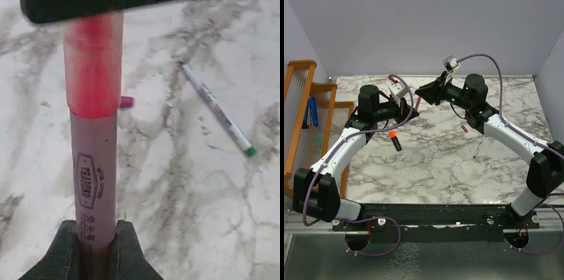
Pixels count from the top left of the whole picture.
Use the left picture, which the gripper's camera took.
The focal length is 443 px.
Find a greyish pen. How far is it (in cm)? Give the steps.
Position in the image: (217, 110)
Endpoints: (179, 62), (252, 156)
Span in the image = √((252 − 179)² + (156 − 62)²) = 119 px
Actual span ≈ 13.8 cm
Depth = focal length × actual span ÷ span in the image = 443 × 13.8 ÷ 119 = 51.4 cm
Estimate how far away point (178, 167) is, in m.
0.446
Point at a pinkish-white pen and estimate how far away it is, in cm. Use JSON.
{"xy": [93, 171], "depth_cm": 10.9}
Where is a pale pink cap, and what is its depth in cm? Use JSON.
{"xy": [93, 64], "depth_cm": 9.3}
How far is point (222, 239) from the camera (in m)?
0.419
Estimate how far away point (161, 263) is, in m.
0.397
